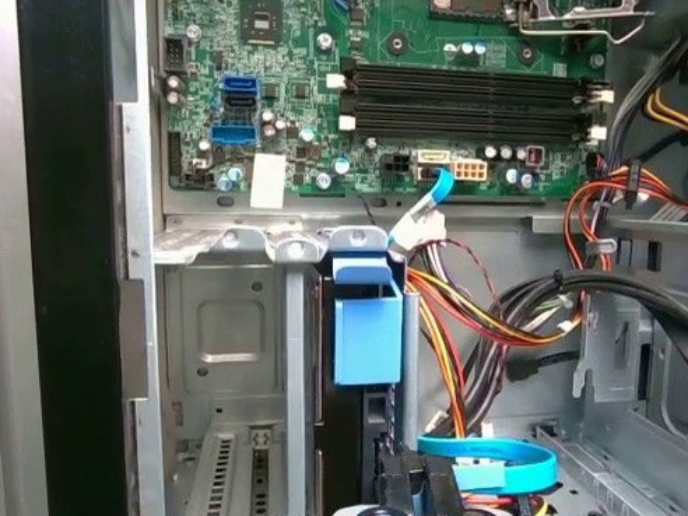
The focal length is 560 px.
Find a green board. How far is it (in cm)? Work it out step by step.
Pixel: (392, 6)
Edge pixels: (183, 58), (602, 58)
Size in the image = 602 − 183 = 419 px
Real size ≈ 23.0 cm
Depth = focal length × real size / size in the image = 560 × 23.0 / 419 = 30.7 cm
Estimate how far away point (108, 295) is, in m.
0.135
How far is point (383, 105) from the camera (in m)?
0.291
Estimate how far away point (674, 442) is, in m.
0.270
